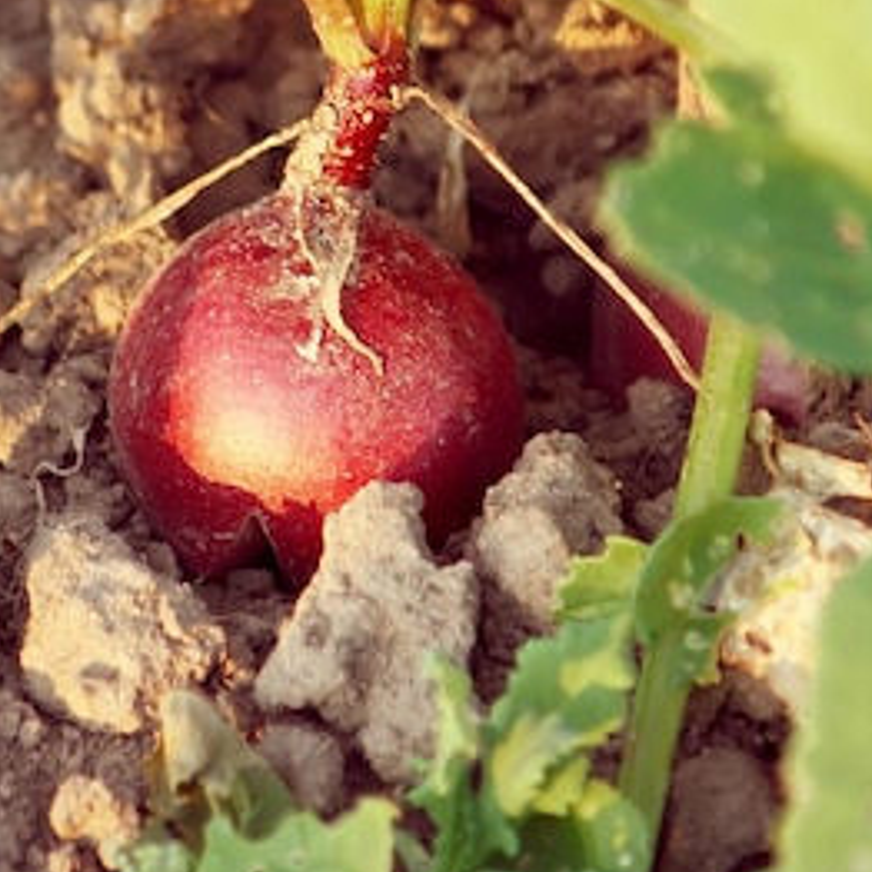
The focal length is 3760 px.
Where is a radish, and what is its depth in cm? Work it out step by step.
Position in the image: (311, 361)
Endpoints: (198, 574), (397, 68)
Size in the image = √((397 - 198)² + (574 - 68)²) = 544 px
Actual size ≈ 5.5 cm
Distance from the camera = focal length · actual size / size in the image = 3760 · 5.5 / 544 = 38.0 cm
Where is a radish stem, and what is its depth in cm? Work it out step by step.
Position in the image: (690, 500)
Endpoints: (650, 840), (737, 321)
Size in the image = √((737 - 650)² + (840 - 321)²) = 526 px
Actual size ≈ 4.8 cm
Distance from the camera = focal length · actual size / size in the image = 3760 · 4.8 / 526 = 34.3 cm
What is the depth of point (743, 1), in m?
0.284
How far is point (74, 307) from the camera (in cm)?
41.5
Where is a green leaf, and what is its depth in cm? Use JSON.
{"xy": [787, 241], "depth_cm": 30.4}
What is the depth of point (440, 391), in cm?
37.8
